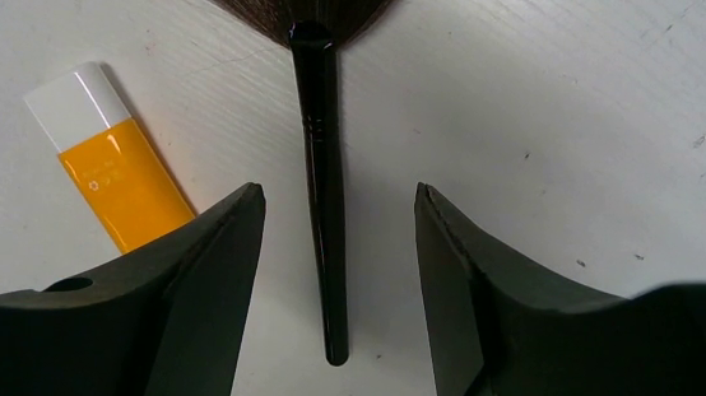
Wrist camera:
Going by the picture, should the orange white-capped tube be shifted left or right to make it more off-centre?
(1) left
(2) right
(1) left

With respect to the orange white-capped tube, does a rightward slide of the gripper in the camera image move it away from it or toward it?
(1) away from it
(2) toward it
(1) away from it

